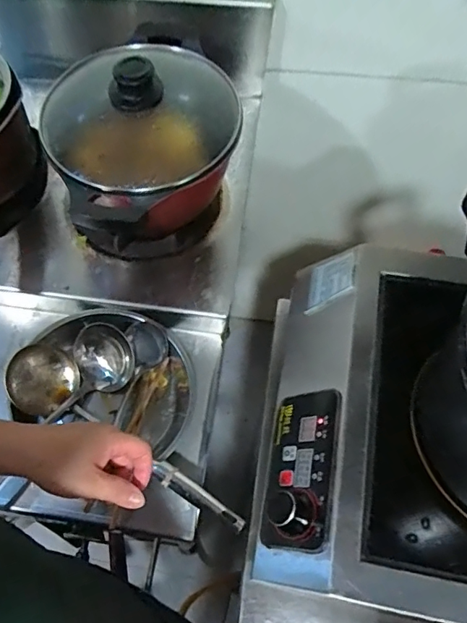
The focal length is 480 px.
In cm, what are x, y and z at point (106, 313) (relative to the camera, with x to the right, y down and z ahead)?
(-18.1, 0.4, 67.4)

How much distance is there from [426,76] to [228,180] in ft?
1.225

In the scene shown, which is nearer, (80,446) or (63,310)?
(80,446)

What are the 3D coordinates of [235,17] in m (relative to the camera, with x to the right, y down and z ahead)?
(-0.005, -0.430, 0.815)

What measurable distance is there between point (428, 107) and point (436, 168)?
0.431ft

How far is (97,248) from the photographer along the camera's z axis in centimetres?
70.2

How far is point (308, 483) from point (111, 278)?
0.401 meters

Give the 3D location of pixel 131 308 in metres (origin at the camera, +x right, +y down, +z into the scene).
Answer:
(-0.143, -0.002, 0.671)

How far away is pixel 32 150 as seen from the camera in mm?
703

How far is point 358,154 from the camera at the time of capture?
1.011 metres

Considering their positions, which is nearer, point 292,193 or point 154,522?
point 154,522

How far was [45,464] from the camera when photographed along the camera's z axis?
35.0cm

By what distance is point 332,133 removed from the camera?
3.199ft

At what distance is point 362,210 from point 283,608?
85.0cm

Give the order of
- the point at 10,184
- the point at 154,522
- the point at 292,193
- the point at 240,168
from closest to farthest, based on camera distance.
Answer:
the point at 154,522
the point at 10,184
the point at 240,168
the point at 292,193

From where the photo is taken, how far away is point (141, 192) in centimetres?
57.7

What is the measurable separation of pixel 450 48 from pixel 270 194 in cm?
39.4

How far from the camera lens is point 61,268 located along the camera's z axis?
696 millimetres

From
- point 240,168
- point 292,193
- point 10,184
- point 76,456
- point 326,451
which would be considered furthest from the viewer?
point 292,193

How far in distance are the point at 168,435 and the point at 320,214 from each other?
0.712 metres

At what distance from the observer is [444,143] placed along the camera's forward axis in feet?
3.210

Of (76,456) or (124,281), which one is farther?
(124,281)

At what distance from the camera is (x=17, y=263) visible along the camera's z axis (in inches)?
27.21
